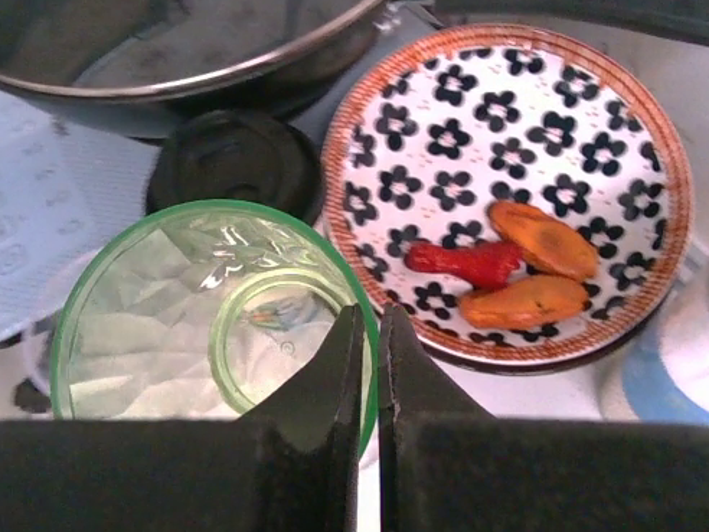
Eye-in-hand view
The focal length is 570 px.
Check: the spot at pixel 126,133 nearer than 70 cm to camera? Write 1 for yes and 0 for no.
1

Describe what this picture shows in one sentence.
A dark gripper is in front of a clear round item with a green rim, next to a flower-patterned plate holding one red and two orange pieces, with a dark pan behind.

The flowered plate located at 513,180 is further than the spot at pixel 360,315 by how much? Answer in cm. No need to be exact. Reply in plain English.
Behind the spot at pixel 360,315, at a greater camera distance, sits the flowered plate located at 513,180, by 20 cm.

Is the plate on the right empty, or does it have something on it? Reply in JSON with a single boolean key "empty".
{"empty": false}

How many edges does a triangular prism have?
Nine edges

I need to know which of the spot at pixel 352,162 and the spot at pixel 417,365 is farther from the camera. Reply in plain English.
Comparing how far the spot at pixel 352,162 and the spot at pixel 417,365 are from the camera, the farther is the spot at pixel 352,162.

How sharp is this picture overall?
It is somewhat soft and grainy, with the left edge looking especially blurry.

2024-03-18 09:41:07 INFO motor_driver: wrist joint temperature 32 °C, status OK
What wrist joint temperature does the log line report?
The log reports a wrist joint temperature of 32 °C.

